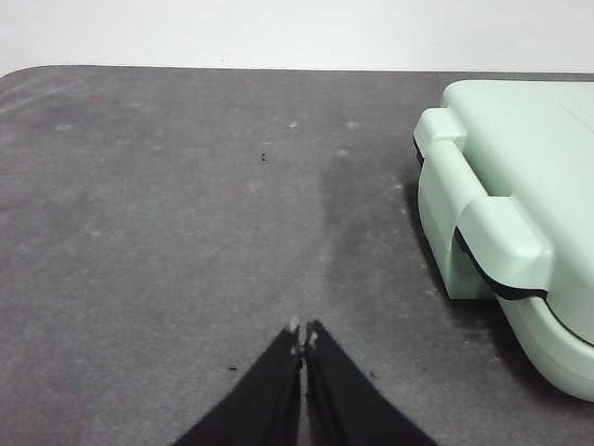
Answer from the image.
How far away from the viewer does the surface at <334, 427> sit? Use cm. 7.8 cm.
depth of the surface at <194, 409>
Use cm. 23.9 cm.
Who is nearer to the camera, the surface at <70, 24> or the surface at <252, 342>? The surface at <252, 342>.
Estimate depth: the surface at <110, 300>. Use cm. 30.0 cm.
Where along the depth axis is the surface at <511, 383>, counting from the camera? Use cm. 25.2 cm.
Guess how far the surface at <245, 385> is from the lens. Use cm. 9.0 cm.
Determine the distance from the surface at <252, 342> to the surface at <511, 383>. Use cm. 13.7 cm.
